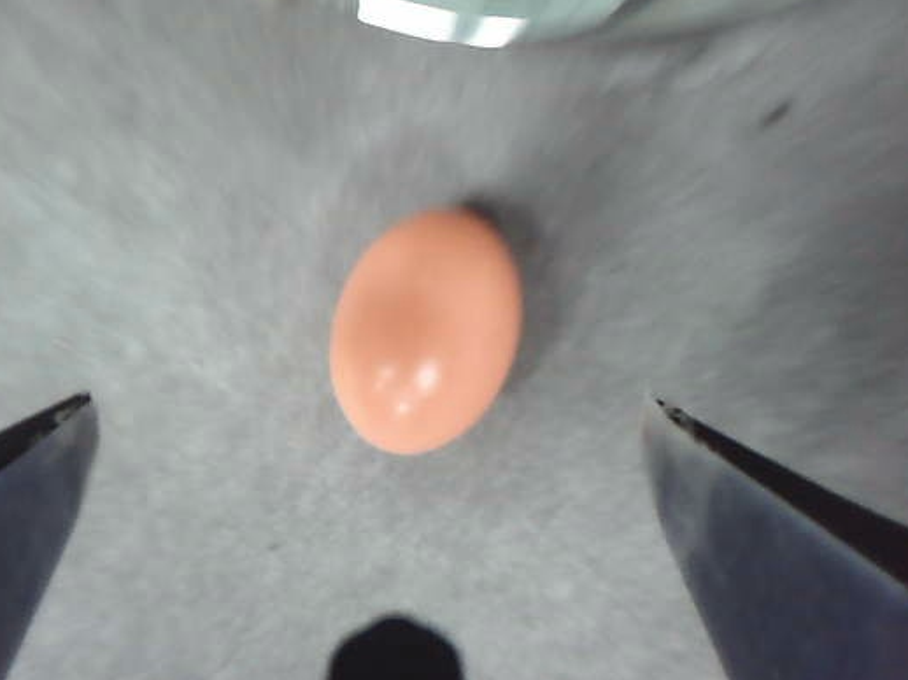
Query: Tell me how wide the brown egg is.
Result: 4.4 centimetres.
